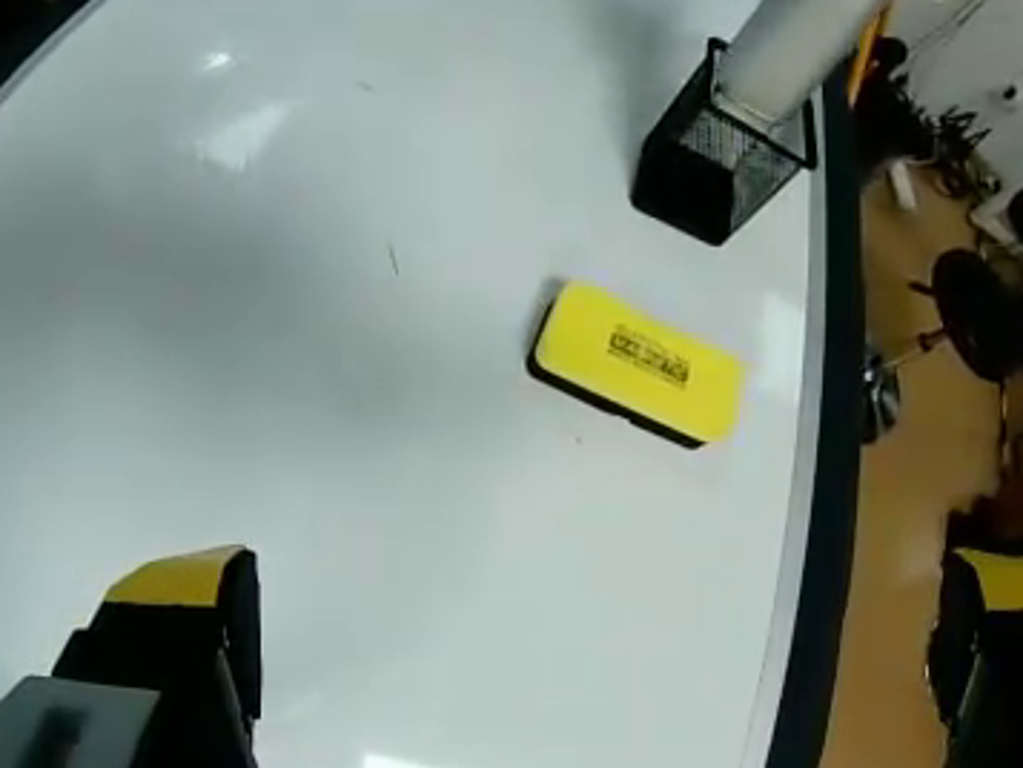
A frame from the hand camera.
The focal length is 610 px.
Let me know the depth of the yellow eraser located at x=614, y=356.
=> Approx. 30.4 cm
I need the length of the yellow eraser located at x=614, y=356.
=> Approx. 11.4 cm
